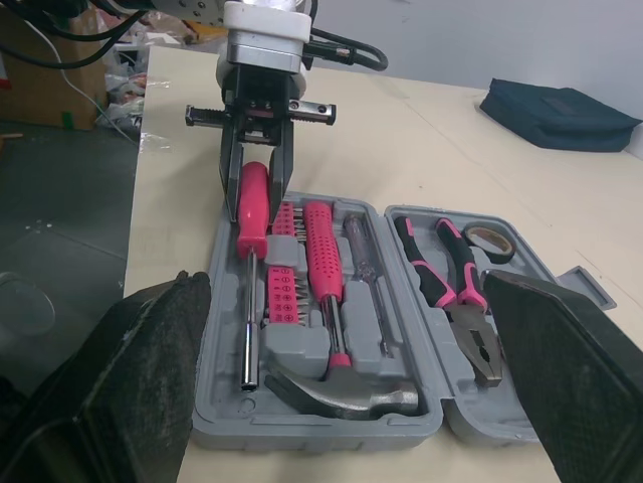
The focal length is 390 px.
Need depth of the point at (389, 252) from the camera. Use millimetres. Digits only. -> 294
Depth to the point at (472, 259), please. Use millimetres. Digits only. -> 314
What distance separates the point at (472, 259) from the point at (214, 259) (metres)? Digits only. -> 0.195
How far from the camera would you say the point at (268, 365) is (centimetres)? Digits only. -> 21.0
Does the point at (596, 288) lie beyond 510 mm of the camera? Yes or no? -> no
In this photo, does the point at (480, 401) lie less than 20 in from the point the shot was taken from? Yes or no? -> yes
